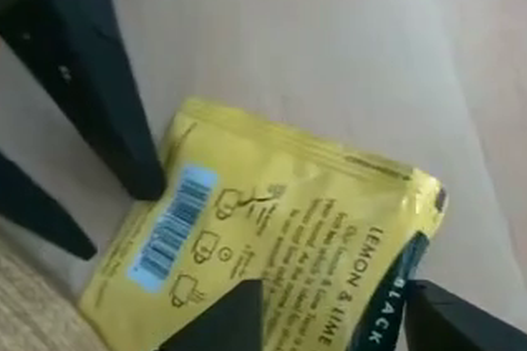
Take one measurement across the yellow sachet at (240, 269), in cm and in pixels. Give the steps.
Real span ≈ 7.0 cm
Edge pixels: (131, 215), (395, 346)
Span in pixels = √((395 - 131)² + (346 - 215)²) = 295 px
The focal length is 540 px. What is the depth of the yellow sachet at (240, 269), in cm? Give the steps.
Depth = focal length × real span / span in pixels = 540 × 7.0 / 295 = 12.8 cm
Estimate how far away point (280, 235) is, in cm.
12.2
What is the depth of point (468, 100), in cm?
12.7
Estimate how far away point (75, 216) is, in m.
0.137
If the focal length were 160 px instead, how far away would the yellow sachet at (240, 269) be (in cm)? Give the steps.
Depth = focal length × real span / span in pixels = 160 × 7.0 / 295 = 3.8 cm
